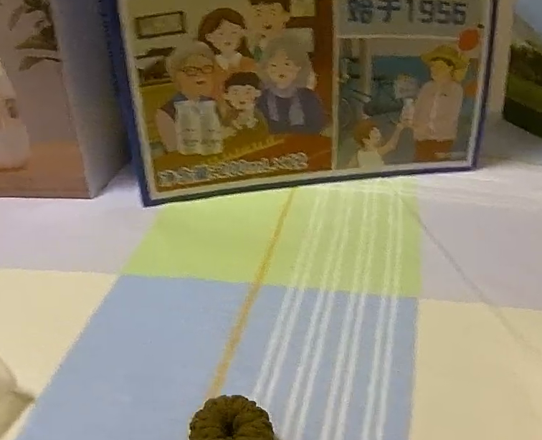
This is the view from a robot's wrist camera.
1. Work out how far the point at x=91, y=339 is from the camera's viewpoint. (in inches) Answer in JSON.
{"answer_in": 8.8}
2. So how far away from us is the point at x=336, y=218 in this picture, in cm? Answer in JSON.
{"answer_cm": 29.8}
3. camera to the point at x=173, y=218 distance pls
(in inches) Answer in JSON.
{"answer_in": 12.0}
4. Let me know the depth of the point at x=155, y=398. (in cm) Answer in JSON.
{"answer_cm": 19.4}
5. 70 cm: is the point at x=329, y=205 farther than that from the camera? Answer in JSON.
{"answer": false}
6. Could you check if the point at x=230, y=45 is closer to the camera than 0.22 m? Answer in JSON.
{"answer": false}
